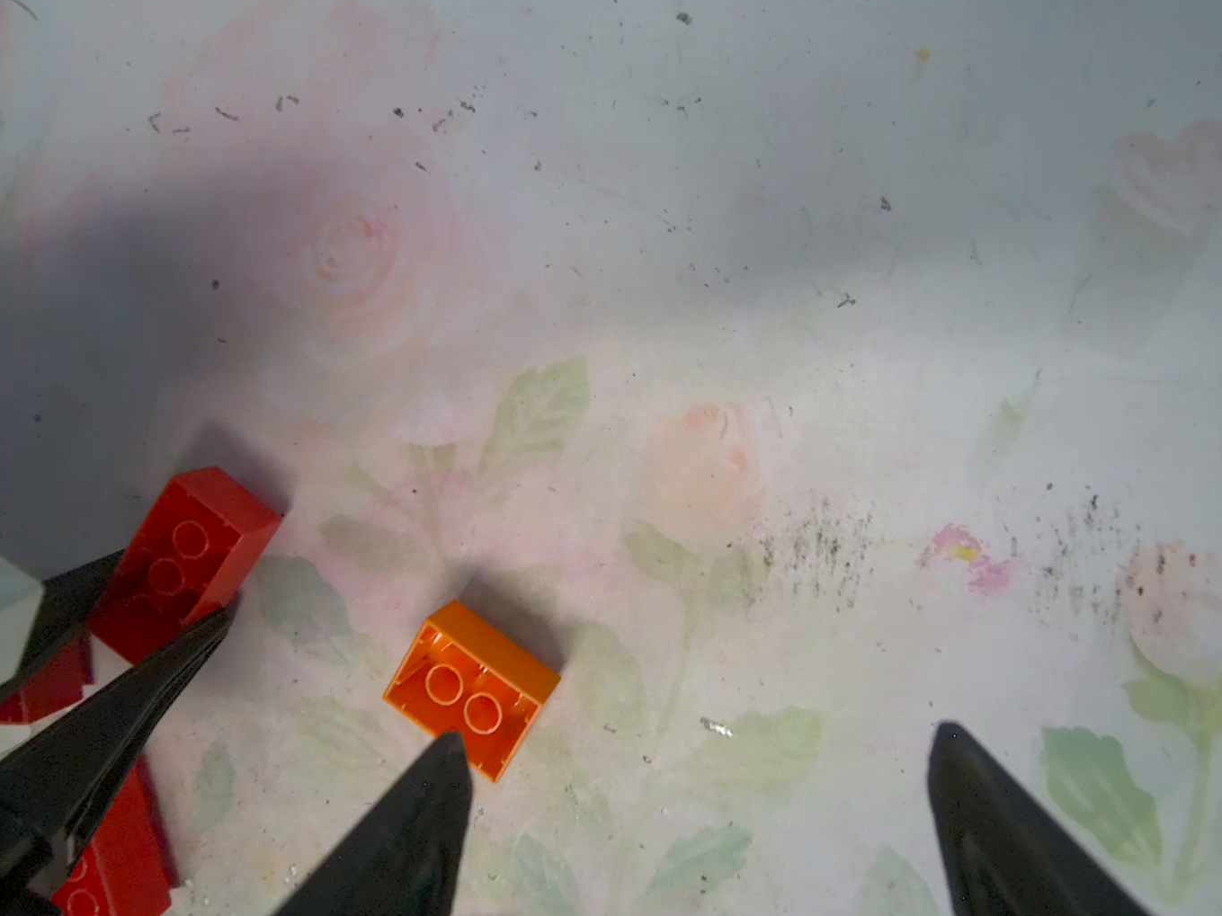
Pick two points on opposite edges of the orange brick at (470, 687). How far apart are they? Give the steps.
Real size ≈ 4.7 cm
Opposite edges: (412, 645), (528, 730)
Apparent size = sqrt((528 - 412)^2 + (730 - 645)^2) = 144 px
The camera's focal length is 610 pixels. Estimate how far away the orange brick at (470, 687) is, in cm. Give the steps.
Distance = focal length * real size / apparent size = 610 * 4.7 / 144 = 19.9 cm
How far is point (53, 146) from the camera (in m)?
0.24
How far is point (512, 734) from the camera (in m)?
0.20
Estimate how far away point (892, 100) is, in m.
0.20
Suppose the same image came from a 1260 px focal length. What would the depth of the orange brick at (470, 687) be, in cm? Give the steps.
Distance = focal length * real size / apparent size = 1260 * 4.7 / 144 = 41.1 cm
